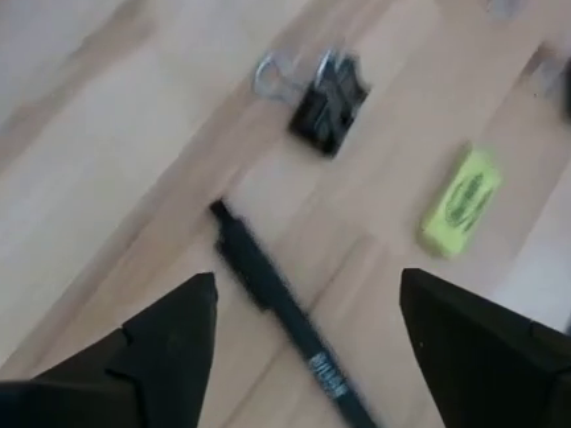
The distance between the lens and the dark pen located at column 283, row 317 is 15.8 cm.
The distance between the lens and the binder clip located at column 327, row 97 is 16.9 cm.
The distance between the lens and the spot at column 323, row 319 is 17.0 cm.
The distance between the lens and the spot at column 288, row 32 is 16.9 cm.
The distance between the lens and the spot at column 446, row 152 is 19.4 cm.
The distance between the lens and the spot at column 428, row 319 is 9.1 cm.
